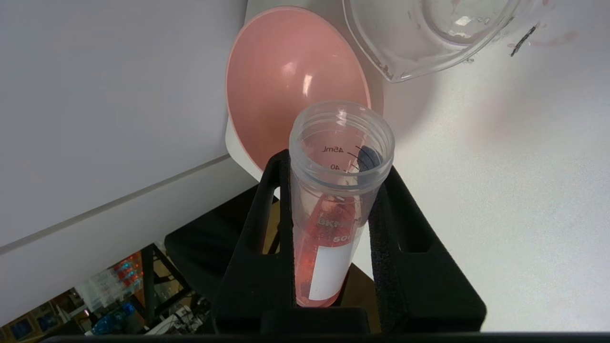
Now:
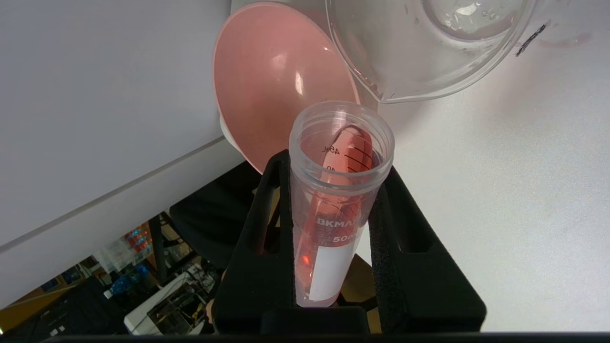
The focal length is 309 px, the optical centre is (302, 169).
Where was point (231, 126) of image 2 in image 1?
[240, 133]
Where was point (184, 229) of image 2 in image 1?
[178, 260]
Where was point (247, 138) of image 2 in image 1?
[256, 142]
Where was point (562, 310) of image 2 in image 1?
[576, 315]
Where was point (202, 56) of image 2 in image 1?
[215, 70]
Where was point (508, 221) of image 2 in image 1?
[514, 220]
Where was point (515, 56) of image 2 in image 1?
[510, 56]
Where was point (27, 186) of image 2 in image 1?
[35, 182]
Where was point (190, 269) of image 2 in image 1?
[179, 312]
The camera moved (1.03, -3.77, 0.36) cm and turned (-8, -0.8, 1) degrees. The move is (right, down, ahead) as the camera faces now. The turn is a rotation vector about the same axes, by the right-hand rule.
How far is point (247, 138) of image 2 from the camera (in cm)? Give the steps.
Match in image 1: (256, 142)
Lens distortion: small
With the camera's turn undone = (256, 142) rotated by (8, 0.8, -1) degrees = (259, 99)
Disparity in y = 99 − 138 = -39 px
Pixels from centre = 99 − 169 = -70 px
Depth = (focal length × move down − pixels from centre × move ahead) ÷ disparity = (309 × (-3.77) − (-70) × 0.36) ÷ (-39) = (-1164.93 − (-25.2)) ÷ (-39) = -1139.73 ÷ (-39) = 29.2 cm
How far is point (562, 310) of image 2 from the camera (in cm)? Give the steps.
Match in image 1: (576, 315)
Lens distortion: small
With the camera's turn undone = (576, 315) rotated by (8, 0.8, -1) degrees = (571, 262)
Disparity in y = 262 − 310 = -48 px
Pixels from centre = 262 − 169 = 93 px
Depth = (focal length × move down − pixels from centre × move ahead) ÷ disparity = (309 × (-3.77) − 93 × 0.36) ÷ (-48) = (-1164.93 − 33.48) ÷ (-48) = -1198.41 ÷ (-48) = 25.0 cm
